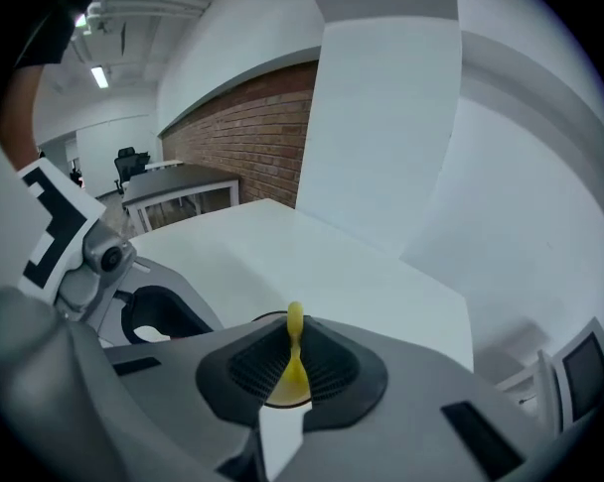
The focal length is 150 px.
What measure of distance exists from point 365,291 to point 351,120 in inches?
16.60

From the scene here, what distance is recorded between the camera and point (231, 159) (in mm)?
1019

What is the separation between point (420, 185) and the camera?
0.940 ft

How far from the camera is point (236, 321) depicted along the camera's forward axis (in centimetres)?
19.6

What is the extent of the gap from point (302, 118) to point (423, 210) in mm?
632

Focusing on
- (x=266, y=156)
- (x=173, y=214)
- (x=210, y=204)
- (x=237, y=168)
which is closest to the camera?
(x=266, y=156)

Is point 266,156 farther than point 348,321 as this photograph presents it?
Yes

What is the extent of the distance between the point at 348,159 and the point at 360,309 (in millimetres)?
372

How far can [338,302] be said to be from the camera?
24.9 cm

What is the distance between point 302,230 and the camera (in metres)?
0.437

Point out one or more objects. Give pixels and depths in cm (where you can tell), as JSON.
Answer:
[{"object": "brick wall", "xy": [246, 128], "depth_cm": 80.7}, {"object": "brush", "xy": [293, 353]}]

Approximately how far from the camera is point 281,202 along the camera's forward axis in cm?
85.8

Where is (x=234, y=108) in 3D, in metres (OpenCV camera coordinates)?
(-0.471, -0.951, 0.808)

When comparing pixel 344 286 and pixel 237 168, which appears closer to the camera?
pixel 344 286

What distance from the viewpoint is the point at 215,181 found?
0.886 meters

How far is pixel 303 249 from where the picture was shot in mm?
363

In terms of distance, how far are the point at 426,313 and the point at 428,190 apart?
0.268m

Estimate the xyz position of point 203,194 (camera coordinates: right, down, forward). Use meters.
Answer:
(-1.189, -0.562, 1.568)
